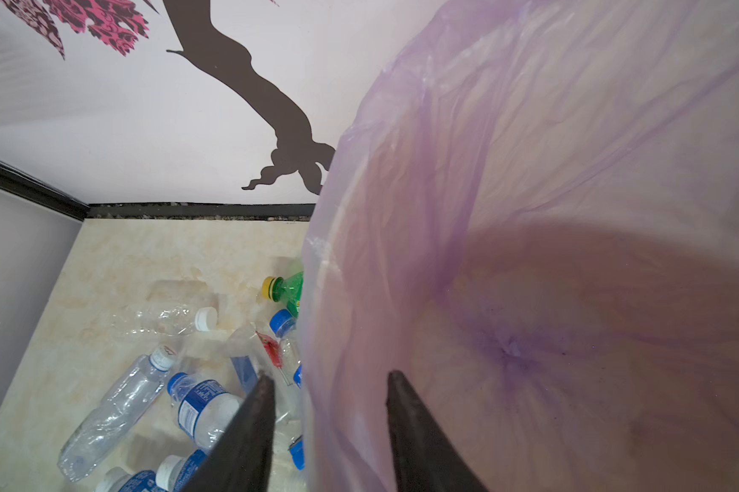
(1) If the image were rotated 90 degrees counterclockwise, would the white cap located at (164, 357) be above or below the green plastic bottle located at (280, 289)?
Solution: Below.
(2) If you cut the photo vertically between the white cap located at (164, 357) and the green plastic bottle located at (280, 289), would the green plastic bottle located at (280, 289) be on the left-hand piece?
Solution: No.
